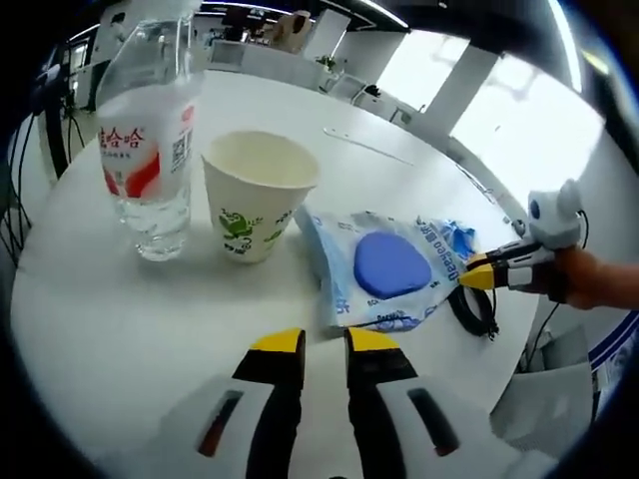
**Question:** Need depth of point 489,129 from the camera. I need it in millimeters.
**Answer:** Roughly 1815 mm

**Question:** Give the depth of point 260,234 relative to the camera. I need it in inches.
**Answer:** Roughly 5.0 in

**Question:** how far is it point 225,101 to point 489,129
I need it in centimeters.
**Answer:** Roughly 295.4 cm

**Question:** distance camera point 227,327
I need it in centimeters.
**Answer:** Roughly 11.9 cm

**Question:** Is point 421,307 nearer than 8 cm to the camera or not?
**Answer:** No

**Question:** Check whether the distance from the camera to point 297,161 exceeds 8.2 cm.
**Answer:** Yes

